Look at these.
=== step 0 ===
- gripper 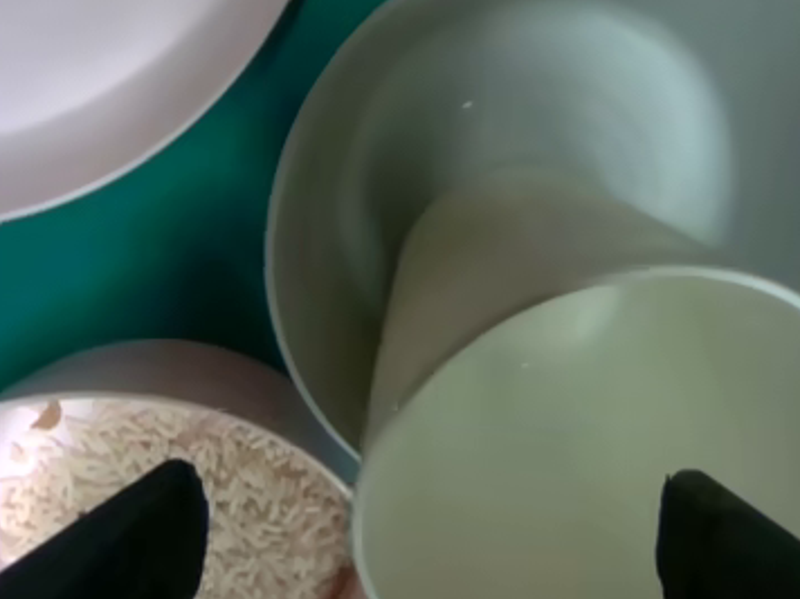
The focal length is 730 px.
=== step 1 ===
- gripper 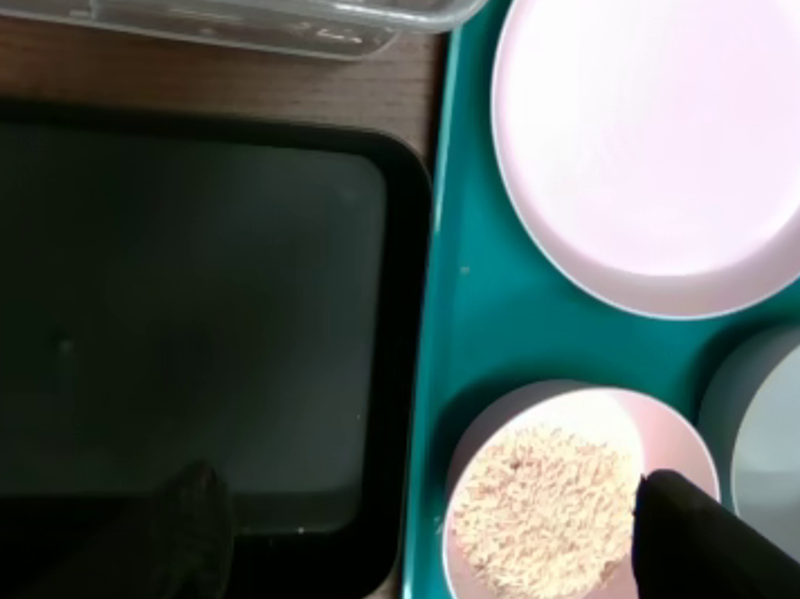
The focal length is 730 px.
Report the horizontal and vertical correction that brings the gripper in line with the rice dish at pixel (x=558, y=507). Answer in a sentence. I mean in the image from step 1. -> Translate 5.4 centimetres to the right and 17.4 centimetres down.
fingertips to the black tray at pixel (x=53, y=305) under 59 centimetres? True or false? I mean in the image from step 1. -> true
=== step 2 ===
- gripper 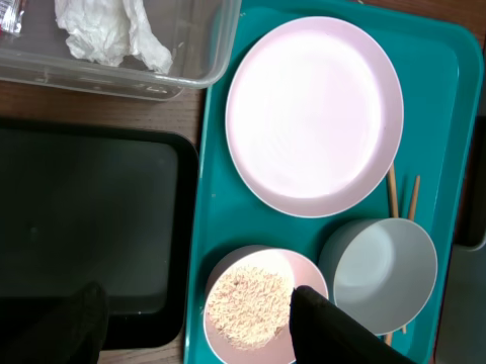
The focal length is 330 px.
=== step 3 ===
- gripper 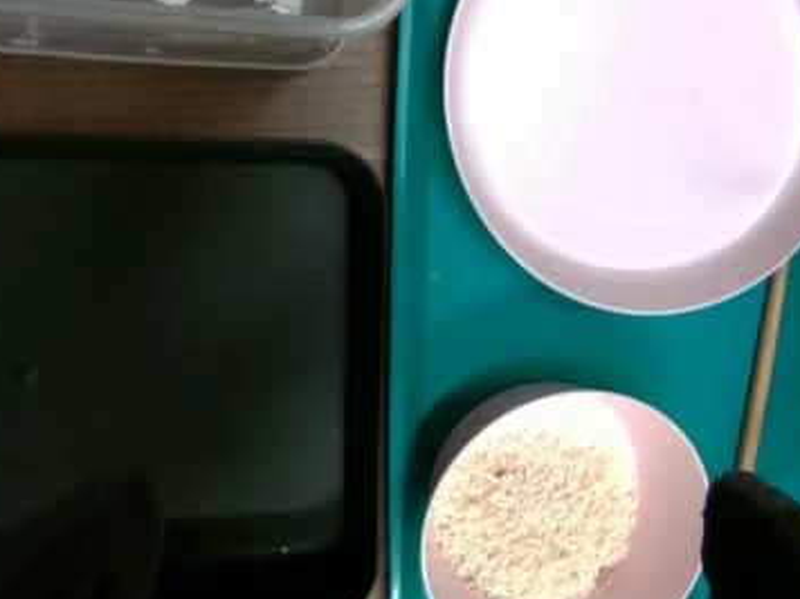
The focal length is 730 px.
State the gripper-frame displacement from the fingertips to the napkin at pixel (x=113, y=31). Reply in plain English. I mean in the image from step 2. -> 6.5 centimetres to the left, 6.6 centimetres up and 20.1 centimetres forward to reach the napkin at pixel (x=113, y=31).
